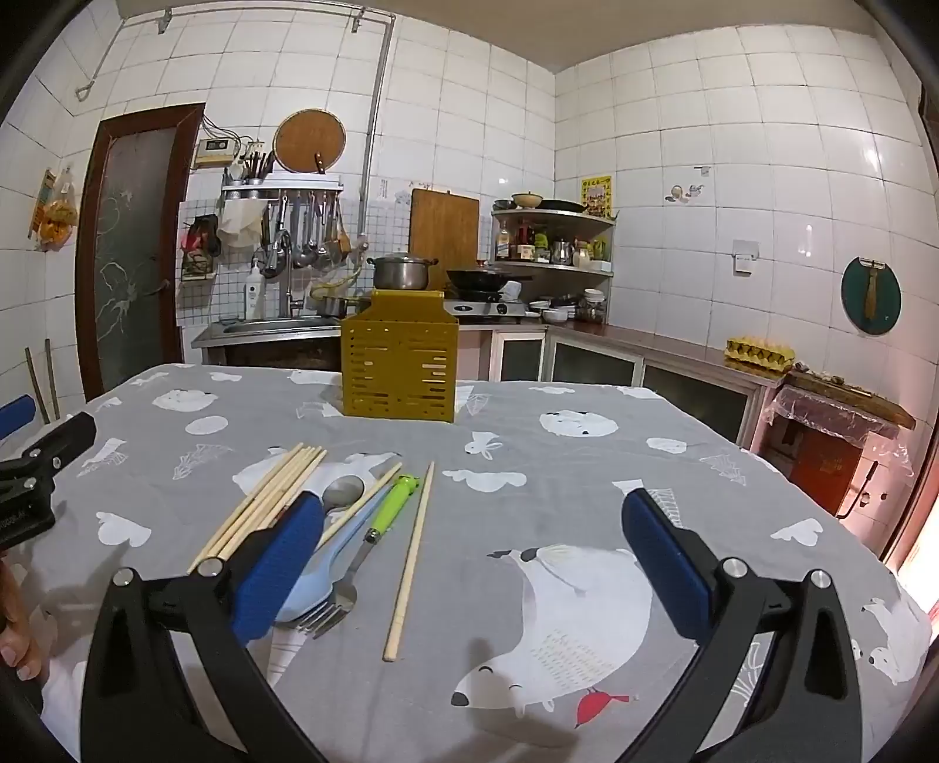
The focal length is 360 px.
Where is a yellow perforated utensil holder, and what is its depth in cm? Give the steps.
Position in the image: (399, 348)
Opposite edges: (341, 351), (456, 357)
Size in pixels = √((456 − 341)² + (357 − 351)²) = 115 px
Real size ≈ 15.1 cm
Depth = focal length × real size ÷ size in pixels = 360 × 15.1 ÷ 115 = 47.3 cm
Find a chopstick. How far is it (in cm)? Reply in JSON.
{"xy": [396, 629], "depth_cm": 16.6}
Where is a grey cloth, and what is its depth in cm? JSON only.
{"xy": [480, 607], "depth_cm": 18.9}
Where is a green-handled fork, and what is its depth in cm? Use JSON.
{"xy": [344, 594], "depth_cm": 18.6}
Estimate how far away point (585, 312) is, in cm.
205.1
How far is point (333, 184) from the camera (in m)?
1.459
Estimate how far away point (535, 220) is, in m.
2.013
